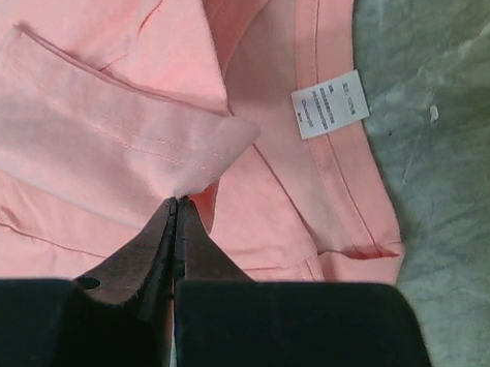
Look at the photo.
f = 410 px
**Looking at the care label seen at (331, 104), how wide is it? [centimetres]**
I'd estimate 3.4 cm.

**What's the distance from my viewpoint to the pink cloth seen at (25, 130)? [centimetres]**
It's about 22.6 cm away.

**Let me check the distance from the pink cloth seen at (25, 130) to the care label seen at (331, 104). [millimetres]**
About 165 mm, straight-line.

